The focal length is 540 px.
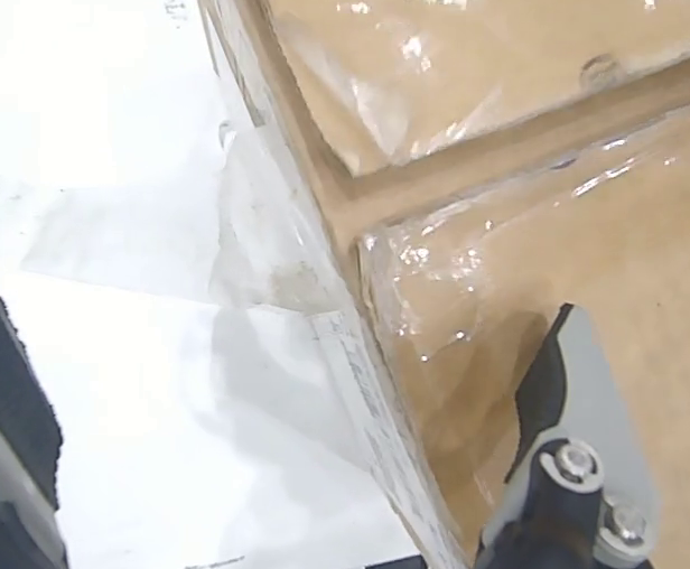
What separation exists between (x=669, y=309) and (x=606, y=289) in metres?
0.016

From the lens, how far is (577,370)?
0.108m

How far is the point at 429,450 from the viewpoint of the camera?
0.119 m

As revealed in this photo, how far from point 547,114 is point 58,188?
23.8 cm

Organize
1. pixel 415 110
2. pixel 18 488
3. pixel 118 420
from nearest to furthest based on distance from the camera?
pixel 18 488 → pixel 415 110 → pixel 118 420

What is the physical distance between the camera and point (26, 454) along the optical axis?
0.300ft

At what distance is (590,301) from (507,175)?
0.033 meters

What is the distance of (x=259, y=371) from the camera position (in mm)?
279

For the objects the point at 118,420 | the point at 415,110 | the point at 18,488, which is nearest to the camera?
the point at 18,488

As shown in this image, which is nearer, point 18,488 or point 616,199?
point 18,488

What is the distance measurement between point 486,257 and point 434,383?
29mm

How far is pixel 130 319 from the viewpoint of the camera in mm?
268

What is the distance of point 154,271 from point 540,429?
21.9cm

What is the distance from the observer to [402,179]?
0.402 ft

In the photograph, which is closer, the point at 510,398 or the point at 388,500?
the point at 510,398

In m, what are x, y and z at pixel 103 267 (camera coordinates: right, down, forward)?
(-0.126, -0.009, 0.266)

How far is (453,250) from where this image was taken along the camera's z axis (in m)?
0.118

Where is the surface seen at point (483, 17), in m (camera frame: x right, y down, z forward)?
(0.030, -0.057, 0.118)

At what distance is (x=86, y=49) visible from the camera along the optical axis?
266mm

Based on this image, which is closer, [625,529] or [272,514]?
[625,529]

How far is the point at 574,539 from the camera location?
0.078 m

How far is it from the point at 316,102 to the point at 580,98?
0.057 m

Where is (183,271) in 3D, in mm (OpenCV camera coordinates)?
(-85, -7, 273)
